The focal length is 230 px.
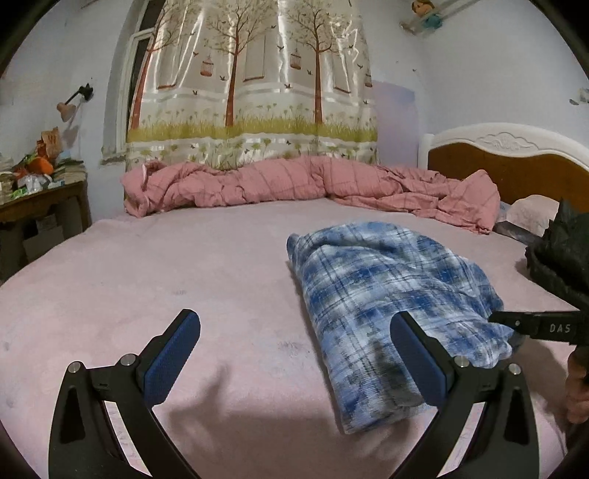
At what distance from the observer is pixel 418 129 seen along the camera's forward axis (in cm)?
139.2

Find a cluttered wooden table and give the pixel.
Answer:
(41, 199)

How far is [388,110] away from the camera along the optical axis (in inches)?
51.37

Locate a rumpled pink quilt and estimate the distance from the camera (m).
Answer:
[295, 184], 1.005 m

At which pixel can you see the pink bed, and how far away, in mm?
(184,265), 383 mm

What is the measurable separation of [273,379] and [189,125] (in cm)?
130.1

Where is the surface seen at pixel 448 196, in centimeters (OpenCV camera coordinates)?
(62.7, -19.8, 73.5)

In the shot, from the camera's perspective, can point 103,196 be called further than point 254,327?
Yes

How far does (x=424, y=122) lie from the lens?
1377 mm

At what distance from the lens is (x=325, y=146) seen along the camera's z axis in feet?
4.072

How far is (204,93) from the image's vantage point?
1016 mm

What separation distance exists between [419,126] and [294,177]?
1223 mm

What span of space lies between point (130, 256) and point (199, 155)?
2.984ft

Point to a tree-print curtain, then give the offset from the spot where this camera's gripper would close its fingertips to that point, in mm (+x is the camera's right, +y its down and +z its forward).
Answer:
(254, 85), offset (-212, -933, 885)

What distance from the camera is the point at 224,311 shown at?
266mm

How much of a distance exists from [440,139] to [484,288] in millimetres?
1585

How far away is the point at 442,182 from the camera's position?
0.830 m

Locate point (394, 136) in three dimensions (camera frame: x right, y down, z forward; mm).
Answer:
(740, -795, 1377)

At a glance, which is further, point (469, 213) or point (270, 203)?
point (270, 203)

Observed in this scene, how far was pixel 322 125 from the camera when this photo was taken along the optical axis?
3.928ft

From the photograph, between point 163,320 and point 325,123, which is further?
point 325,123
